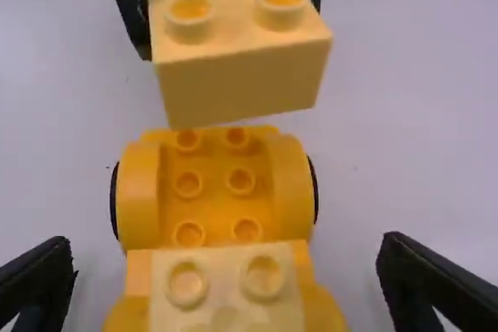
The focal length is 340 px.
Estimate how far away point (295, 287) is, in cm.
7.0
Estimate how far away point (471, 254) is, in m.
0.116
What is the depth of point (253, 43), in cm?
6.1
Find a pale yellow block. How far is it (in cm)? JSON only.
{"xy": [234, 288], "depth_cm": 7.0}
